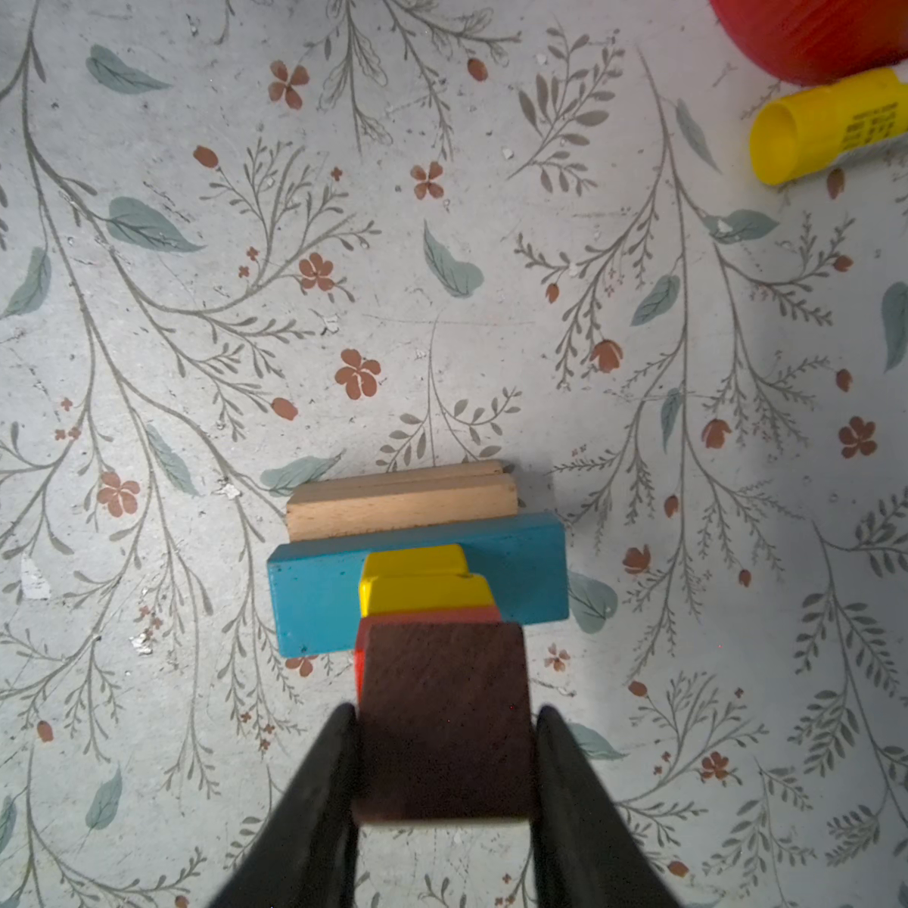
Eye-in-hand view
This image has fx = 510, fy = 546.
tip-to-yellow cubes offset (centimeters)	0.7 to the left, then 0.0 up, then 4.1 forward
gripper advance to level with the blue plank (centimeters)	5.5
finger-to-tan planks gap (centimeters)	7.9
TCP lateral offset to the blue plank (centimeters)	3.8 to the left
